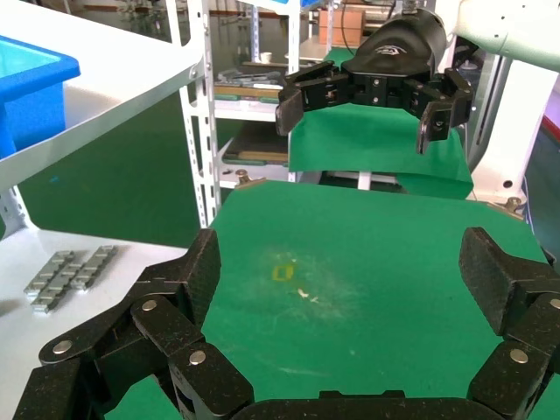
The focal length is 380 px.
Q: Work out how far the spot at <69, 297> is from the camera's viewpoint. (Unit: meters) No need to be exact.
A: 0.64 meters
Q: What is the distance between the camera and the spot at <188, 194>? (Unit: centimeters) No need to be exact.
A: 215 centimeters
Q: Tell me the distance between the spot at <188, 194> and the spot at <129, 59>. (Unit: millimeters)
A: 1637 millimeters
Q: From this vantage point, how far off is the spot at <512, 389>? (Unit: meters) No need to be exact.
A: 0.07 meters
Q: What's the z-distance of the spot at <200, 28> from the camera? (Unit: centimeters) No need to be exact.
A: 60 centimeters
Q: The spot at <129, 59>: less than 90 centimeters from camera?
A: Yes
